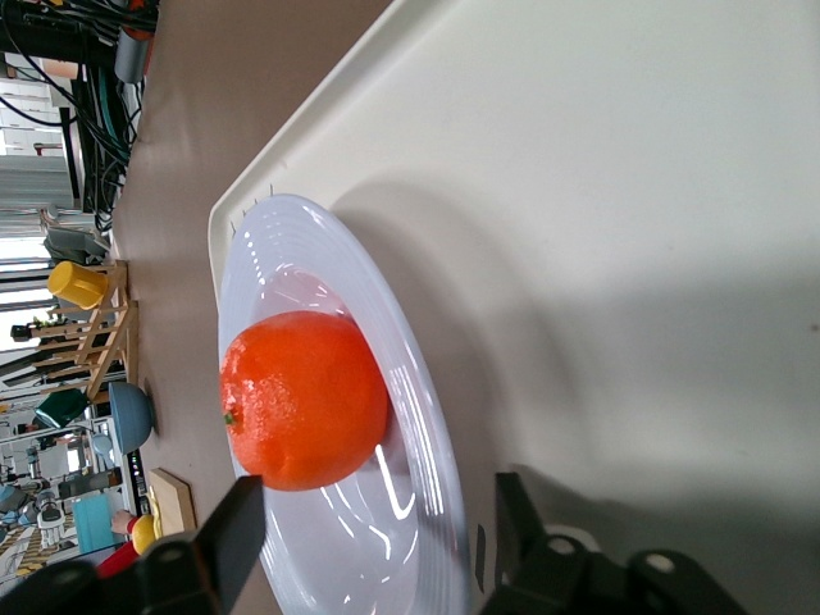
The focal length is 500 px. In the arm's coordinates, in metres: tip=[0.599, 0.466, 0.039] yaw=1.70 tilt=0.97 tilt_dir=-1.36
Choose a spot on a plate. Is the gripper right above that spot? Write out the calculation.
Plate: at (368, 543)
Going straight down, the gripper lands at: (457, 461)
Error right in the image ~ -0.059 m
Error up in the image ~ -0.066 m
Image right, in the arm's axes = (cos(yaw), sin(yaw)) = (cos(1.70), sin(1.70)) = (-0.129, 0.992)
Image up, in the arm's axes = (-sin(yaw), cos(yaw)) = (-0.992, -0.129)
Move = error right * image right + error up * image up = -0.059 * (-0.129, 0.992) + (-0.066) * (-0.992, -0.129) = (0.073, -0.050) m
Target = tip + move = (0.599, 0.466) + (0.073, -0.050) = (0.672, 0.416) m
Length of the move = sqrt(0.073**2 + (-0.050)**2) = 0.088 m
Lined up (within 0.02 m)? 0.088 >= 0.02, so no
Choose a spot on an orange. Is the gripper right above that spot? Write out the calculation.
Orange: at (303, 385)
Going straight down, the gripper lands at: (457, 461)
Error right in the image ~ -0.030 m
Error up in the image ~ 0.031 m
Image right, in the arm's axes = (cos(yaw), sin(yaw)) = (cos(1.70), sin(1.70)) = (-0.129, 0.992)
Image up, in the arm's axes = (-sin(yaw), cos(yaw)) = (-0.992, -0.129)
Move = error right * image right + error up * image up = -0.030 * (-0.129, 0.992) + 0.031 * (-0.992, -0.129) = (-0.027, -0.034) m
Target = tip + move = (0.599, 0.466) + (-0.027, -0.034) = (0.572, 0.432) m
Length of the move = sqrt((-0.027)**2 + (-0.034)**2) = 0.043 m
Lined up (within 0.02 m)? 0.043 >= 0.02, so no
